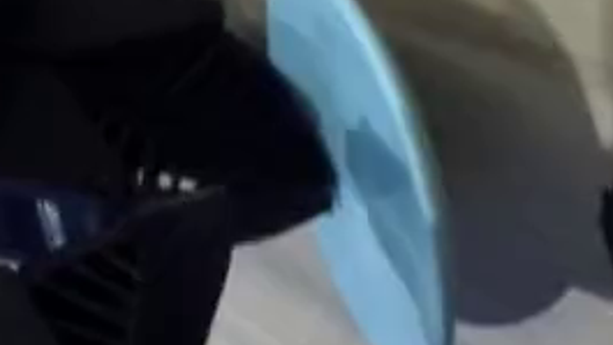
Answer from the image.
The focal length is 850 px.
Say the depth of point (283, 45). In cm, please.
Answer:
The camera is 25.2 centimeters from point (283, 45).
Can you tell how far point (433, 17) is from the camera (cm)?
Answer:
22.0 centimeters.
what is distance between point (415, 341) and point (461, 93)
In cm, please.
Answer:
Just about 6.6 centimeters.
Camera-to-point (415, 341) range (cm)?
Answer:
21.4 centimeters, roughly.
What depth does the camera see point (461, 93) at (cm)?
Answer:
I'd estimate 22.2 centimeters.
Find the distance between point (475, 237) and point (433, 17). In cm, please.
Answer:
Around 6.4 centimeters, point to point.
Would point (267, 200) be more than 50 centimeters from the camera in this shot? Yes or no?
Answer:
No
